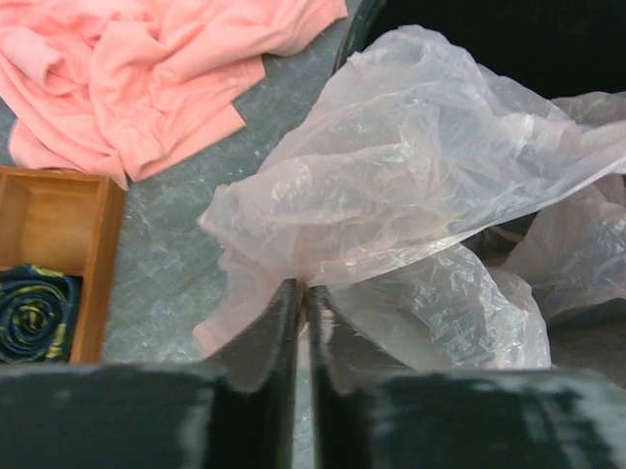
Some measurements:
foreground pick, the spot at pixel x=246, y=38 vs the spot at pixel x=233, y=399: The spot at pixel x=233, y=399
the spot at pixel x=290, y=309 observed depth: 11.3cm
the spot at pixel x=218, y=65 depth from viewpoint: 43.4cm
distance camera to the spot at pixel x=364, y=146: 14.3cm
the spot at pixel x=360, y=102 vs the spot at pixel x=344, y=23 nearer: The spot at pixel x=360, y=102
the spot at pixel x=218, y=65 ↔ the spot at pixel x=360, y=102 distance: 33.2cm
